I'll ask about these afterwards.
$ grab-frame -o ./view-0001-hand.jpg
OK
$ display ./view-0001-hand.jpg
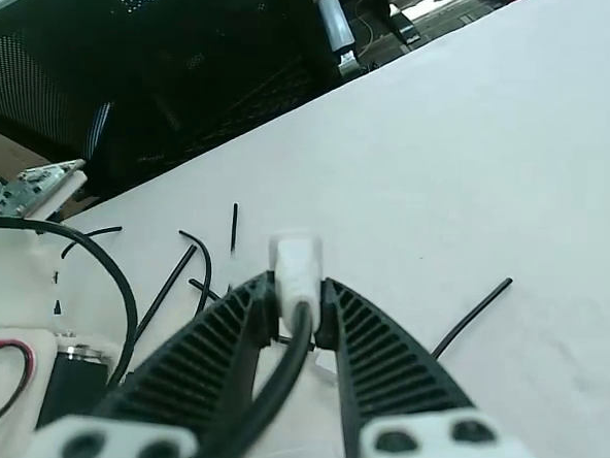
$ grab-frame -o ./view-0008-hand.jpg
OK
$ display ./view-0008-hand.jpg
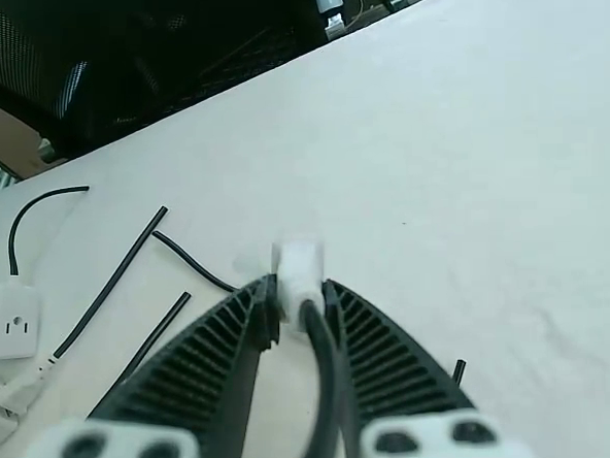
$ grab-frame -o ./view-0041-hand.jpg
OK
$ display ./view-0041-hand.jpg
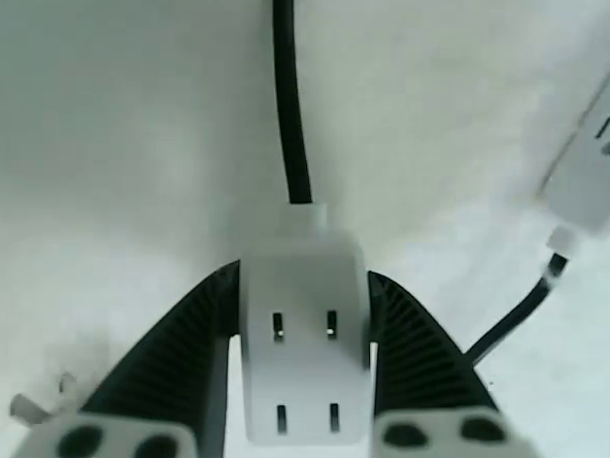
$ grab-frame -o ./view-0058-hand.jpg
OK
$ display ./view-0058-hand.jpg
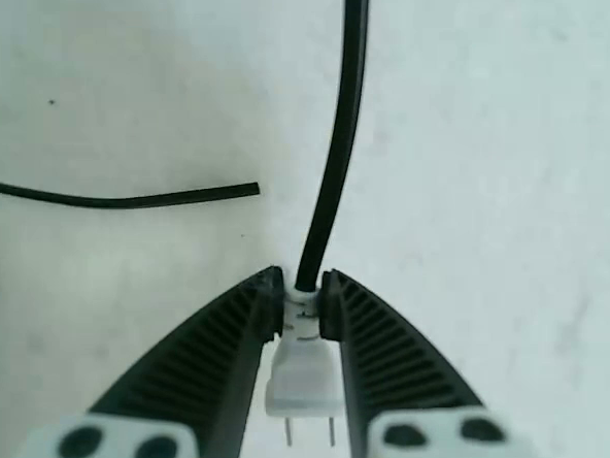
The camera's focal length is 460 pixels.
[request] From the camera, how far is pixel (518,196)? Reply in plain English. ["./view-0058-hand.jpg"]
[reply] The camera is separated from pixel (518,196) by 6 inches.
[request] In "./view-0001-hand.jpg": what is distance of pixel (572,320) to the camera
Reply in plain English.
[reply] From the lens, pixel (572,320) is about 9 inches away.
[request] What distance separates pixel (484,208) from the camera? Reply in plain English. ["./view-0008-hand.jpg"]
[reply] The photo places pixel (484,208) at a depth of 11 inches.
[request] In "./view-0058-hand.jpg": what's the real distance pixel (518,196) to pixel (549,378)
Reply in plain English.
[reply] Between pixel (518,196) and pixel (549,378), the distance is 3 inches.
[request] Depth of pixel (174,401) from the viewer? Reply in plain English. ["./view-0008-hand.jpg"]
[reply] Pixel (174,401) appears at a camera distance of 3 inches.
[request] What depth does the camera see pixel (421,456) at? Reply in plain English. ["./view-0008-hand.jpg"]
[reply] Pixel (421,456) appears at a camera distance of 3 inches.
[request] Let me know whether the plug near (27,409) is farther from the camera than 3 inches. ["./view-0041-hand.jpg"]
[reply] Yes.
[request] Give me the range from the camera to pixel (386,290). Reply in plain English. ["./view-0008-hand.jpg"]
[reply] Looking through the camera, pixel (386,290) is about 10 inches away.
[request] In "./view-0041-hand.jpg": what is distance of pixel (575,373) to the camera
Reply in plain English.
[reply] Pixel (575,373) has a depth from the camera of 7 inches.
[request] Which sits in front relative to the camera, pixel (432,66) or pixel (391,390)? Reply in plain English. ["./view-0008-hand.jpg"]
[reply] Comparing pixel (432,66) with pixel (391,390), the nearer to the camera is pixel (391,390).
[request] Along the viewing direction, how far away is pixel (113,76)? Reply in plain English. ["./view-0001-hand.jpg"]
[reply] Relative to the camera, pixel (113,76) sits at a depth of 24 inches.
